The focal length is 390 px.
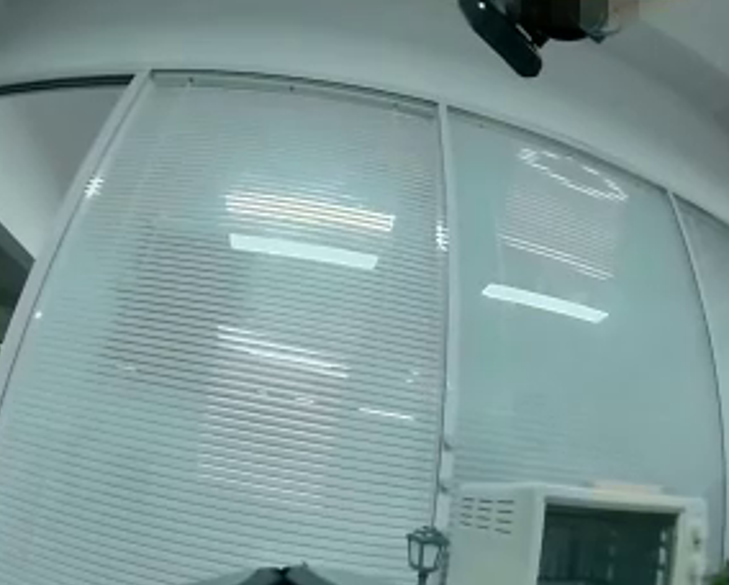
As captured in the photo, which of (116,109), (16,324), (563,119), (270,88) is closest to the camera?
(16,324)

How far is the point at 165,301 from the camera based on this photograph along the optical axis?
2.795ft

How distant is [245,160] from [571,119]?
4.439 feet

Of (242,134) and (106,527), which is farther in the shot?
(242,134)

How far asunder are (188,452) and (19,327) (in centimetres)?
54.9

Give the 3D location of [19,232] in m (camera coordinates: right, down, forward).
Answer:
(-1.950, -0.456, 1.720)

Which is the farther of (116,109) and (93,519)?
(116,109)

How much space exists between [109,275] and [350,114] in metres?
0.939

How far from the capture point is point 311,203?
3.571ft

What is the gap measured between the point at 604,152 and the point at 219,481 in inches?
71.19

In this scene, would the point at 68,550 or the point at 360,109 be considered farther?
the point at 360,109

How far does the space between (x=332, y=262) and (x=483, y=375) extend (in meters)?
0.468

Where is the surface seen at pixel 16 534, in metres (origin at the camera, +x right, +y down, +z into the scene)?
(-0.720, 0.495, 0.498)

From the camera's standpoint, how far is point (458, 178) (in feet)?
4.092

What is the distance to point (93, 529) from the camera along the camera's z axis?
56.3 cm

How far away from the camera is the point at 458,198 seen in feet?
3.946

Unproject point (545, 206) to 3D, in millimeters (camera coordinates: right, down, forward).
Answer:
(591, -289, 1285)

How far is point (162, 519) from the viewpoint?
24.36 inches

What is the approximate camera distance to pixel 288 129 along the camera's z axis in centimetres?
122.2

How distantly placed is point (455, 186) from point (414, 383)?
2.126ft

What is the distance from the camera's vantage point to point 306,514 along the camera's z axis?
0.704m

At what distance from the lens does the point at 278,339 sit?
87.4cm

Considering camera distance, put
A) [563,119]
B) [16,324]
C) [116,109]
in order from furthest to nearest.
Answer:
[563,119] > [116,109] > [16,324]
